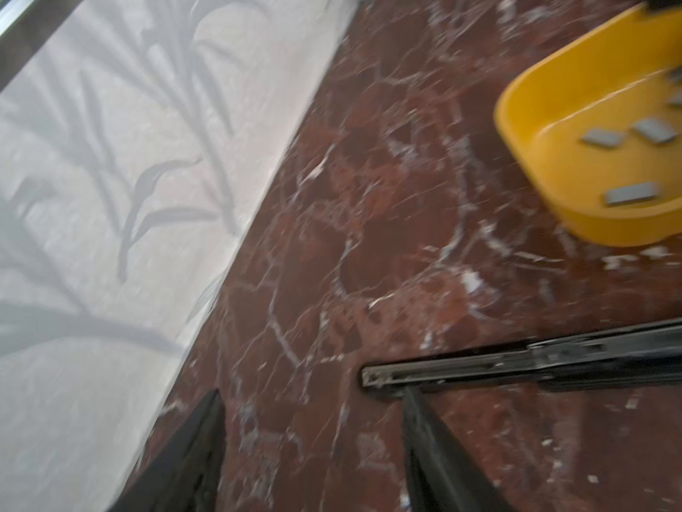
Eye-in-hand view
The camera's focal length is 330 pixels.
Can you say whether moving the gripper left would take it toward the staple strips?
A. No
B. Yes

A.

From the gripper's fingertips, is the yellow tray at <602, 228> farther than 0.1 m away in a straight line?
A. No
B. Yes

B.

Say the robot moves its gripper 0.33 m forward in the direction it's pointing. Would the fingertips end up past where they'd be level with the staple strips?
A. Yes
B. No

A.

